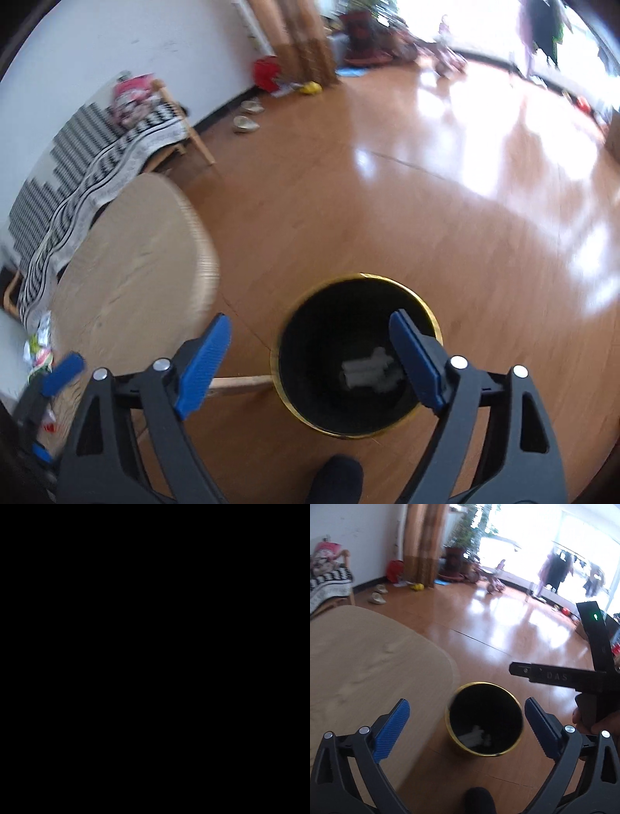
### what depth is the glossy wooden floor at 426,214 at
Report lengths in centimeters.
67.8 centimeters.

### Compared to the counter at 136,263, how much farther from the lens is point 290,104 in centimeters?
121.2 centimeters.

### What's the as-the-crow-flies distance from the glossy wooden floor at 426,214 to the gold-rimmed black bin at 358,358 in centimeters?
48.5 centimeters.

### How far does point 260,307 lie from the point of view of this shot in centimeters?
67.5 centimeters.

### From where this photo was taken, how far away is point 371,105 in centimeters?
115.5 centimeters.

### Which is nearer in depth, point 349,100 or the gold-rimmed black bin at 358,358?
The gold-rimmed black bin at 358,358.

